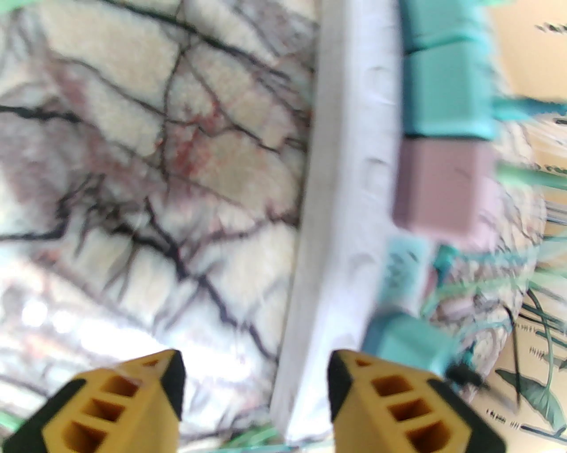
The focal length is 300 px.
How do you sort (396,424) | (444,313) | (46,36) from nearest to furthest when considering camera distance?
(396,424), (46,36), (444,313)

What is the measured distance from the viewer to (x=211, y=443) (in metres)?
0.150

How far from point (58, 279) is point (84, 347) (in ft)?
0.118

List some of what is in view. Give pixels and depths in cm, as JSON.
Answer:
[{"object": "white power strip", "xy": [344, 176], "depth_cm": 11.0}]

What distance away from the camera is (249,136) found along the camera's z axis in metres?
0.124

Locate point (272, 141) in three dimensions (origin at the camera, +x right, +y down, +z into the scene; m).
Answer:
(0.006, -0.034, 0.128)

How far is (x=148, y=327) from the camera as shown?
12.1cm

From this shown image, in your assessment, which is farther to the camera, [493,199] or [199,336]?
[199,336]

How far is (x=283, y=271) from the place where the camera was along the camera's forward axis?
0.143 metres

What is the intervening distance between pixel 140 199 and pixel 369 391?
0.340ft

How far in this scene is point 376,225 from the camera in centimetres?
12.1

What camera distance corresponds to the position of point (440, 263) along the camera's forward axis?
182 millimetres

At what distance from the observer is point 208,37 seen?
0.108 metres

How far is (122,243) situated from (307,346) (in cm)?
9.2

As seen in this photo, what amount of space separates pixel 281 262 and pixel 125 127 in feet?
0.306

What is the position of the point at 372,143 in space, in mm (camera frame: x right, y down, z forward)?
(47, -31, 113)

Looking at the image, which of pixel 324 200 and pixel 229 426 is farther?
pixel 229 426

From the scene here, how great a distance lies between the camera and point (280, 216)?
137mm
